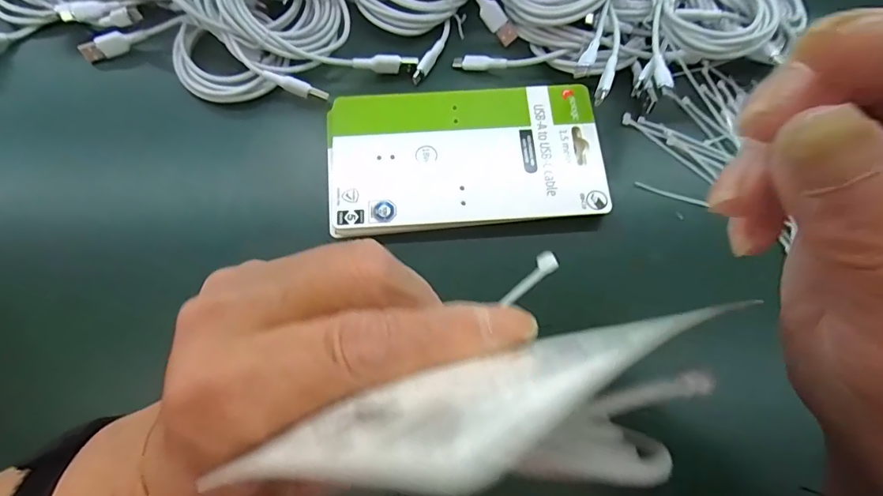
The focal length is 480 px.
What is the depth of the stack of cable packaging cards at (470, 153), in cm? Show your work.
Opposite edges: (326, 169), (600, 144)
True span ≈ 18.3 cm
Span in the image = √((600 - 326)² + (169 - 144)²) = 275 px
Depth = focal length × true span / span in the image = 480 × 18.3 / 275 = 31.9 cm
